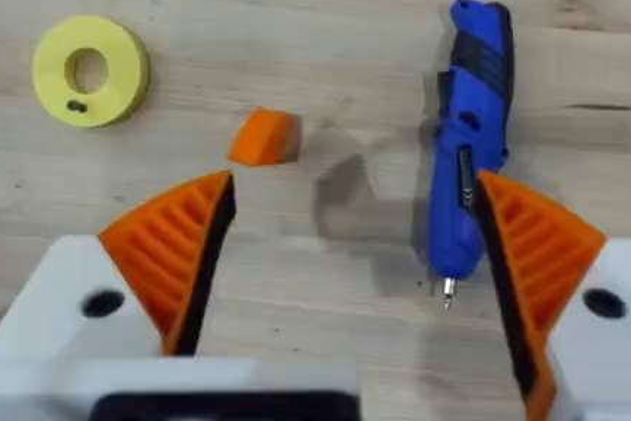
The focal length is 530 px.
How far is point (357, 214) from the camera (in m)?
0.417
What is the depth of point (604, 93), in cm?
40.3
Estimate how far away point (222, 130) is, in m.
0.425
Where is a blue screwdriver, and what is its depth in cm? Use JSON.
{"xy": [475, 83], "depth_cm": 37.4}
